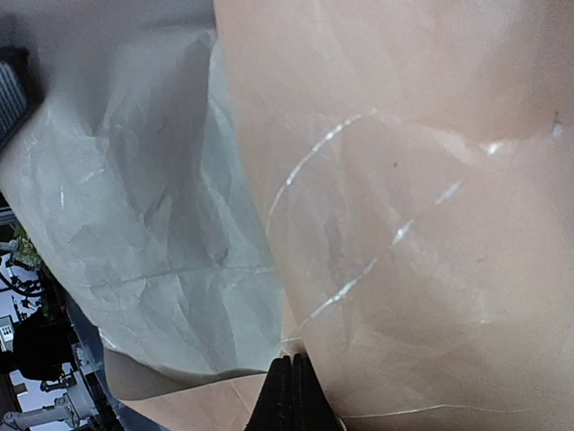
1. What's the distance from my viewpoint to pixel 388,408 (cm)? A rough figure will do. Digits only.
6
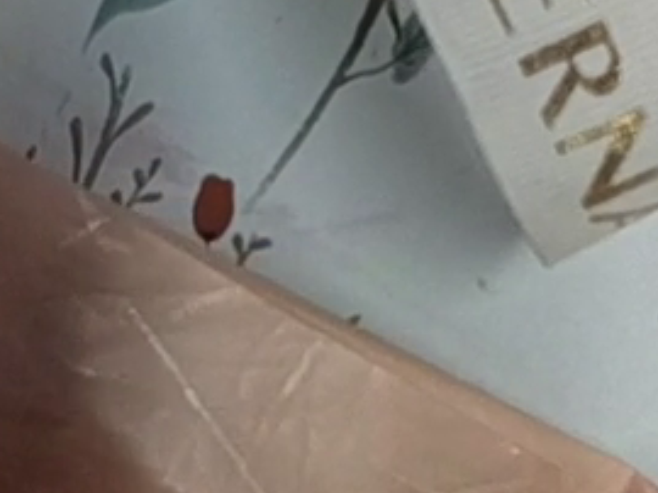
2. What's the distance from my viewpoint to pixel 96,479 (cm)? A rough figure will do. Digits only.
9
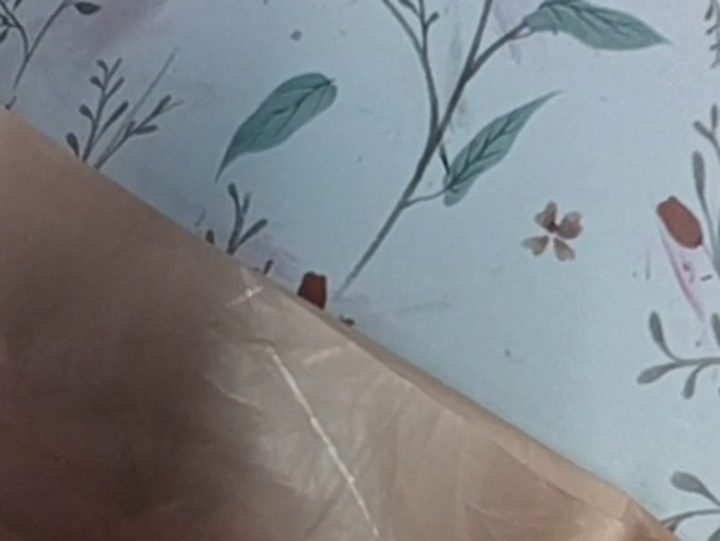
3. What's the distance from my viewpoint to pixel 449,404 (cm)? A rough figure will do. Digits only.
10
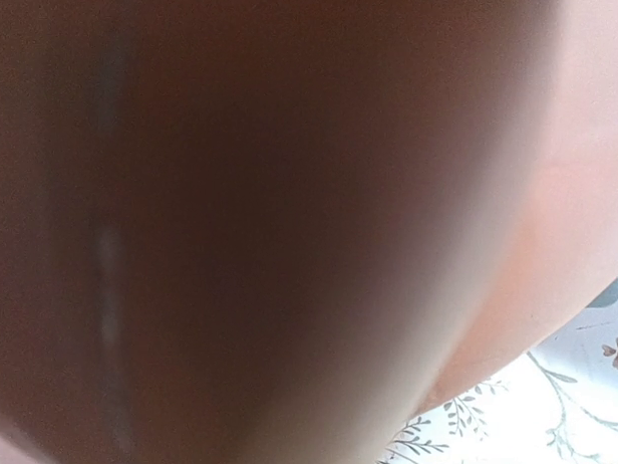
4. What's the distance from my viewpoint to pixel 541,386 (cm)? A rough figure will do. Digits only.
9
